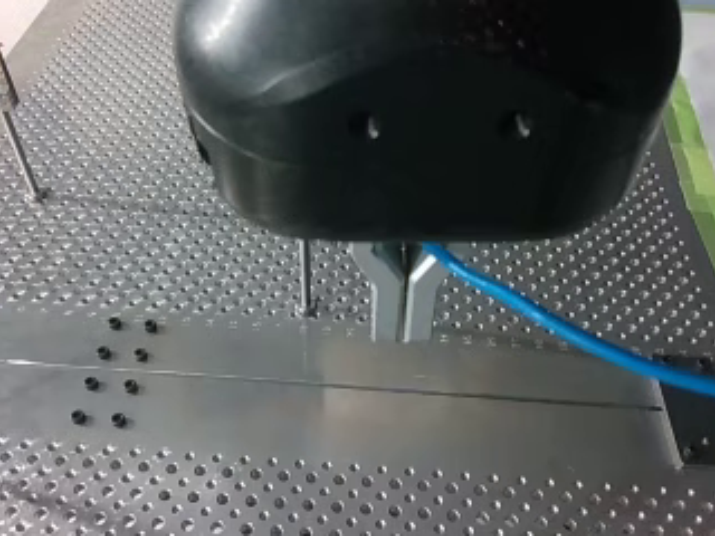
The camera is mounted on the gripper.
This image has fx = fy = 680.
Query: What is the depth value of the spot at pixel (10, 123) in centimetres?
Result: 61.4 centimeters.
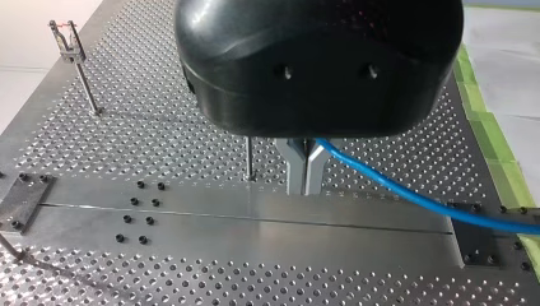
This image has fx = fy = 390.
Query: What is the depth value of the spot at pixel (97, 244) in centimetres?
Result: 50.7 centimeters.
